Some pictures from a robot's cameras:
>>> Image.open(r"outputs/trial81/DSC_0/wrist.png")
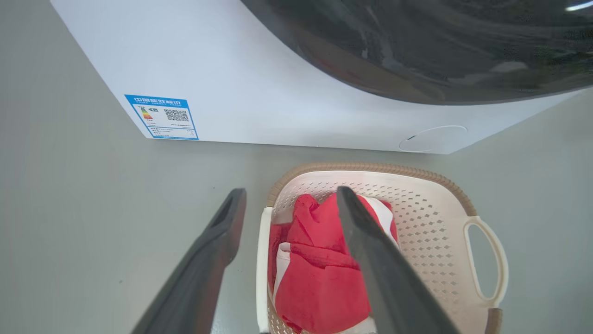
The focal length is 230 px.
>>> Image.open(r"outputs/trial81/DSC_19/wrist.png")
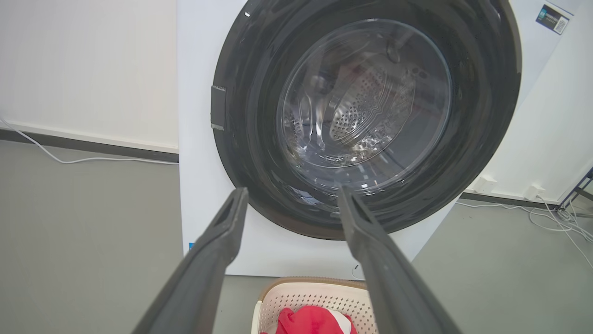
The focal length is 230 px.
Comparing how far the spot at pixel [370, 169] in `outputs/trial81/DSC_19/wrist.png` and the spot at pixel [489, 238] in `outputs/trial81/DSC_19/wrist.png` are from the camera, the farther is the spot at pixel [489, 238] in `outputs/trial81/DSC_19/wrist.png`.
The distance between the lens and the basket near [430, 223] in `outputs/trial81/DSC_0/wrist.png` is 13.3 inches.
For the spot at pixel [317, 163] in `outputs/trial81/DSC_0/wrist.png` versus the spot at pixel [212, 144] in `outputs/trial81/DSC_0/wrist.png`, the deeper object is the spot at pixel [212, 144] in `outputs/trial81/DSC_0/wrist.png`.
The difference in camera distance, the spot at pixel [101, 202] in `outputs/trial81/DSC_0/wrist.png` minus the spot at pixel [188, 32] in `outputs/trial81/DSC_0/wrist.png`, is 6.0 inches.
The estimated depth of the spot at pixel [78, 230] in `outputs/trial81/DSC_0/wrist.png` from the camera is 12.3 inches.
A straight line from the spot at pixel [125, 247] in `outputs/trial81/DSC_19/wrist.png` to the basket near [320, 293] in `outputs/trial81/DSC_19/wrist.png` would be 21.0 inches long.
